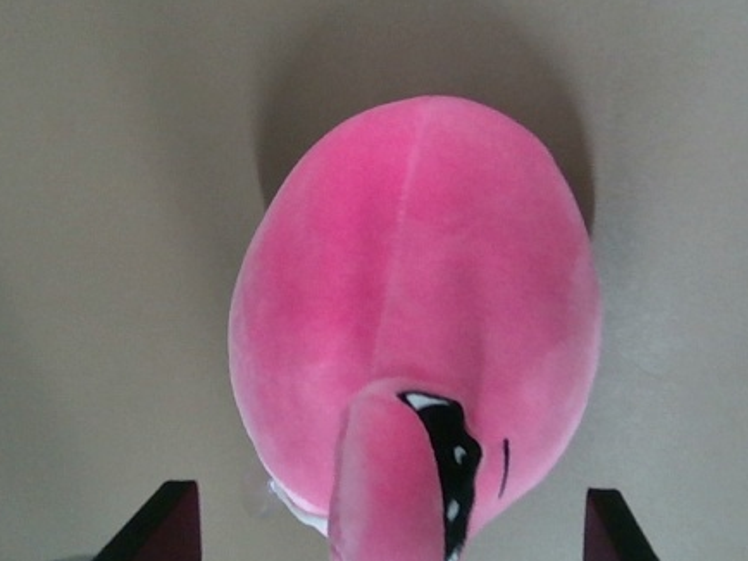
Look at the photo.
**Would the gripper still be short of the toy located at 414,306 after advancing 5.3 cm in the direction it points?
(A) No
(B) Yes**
(A) No

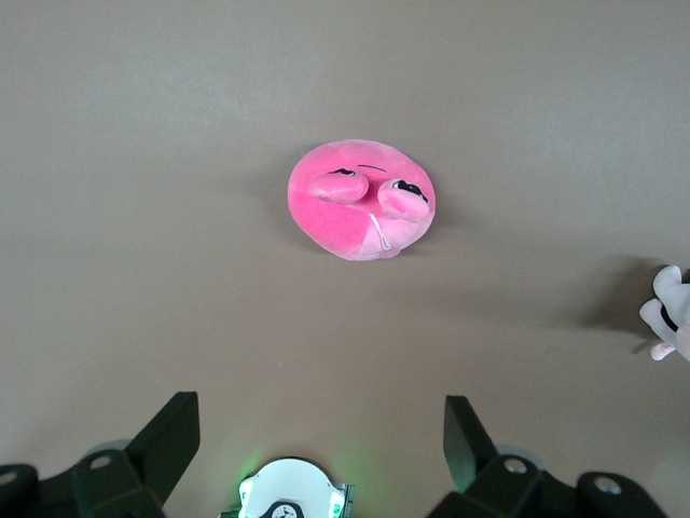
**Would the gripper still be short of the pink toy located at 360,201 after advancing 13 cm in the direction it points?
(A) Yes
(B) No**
(A) Yes

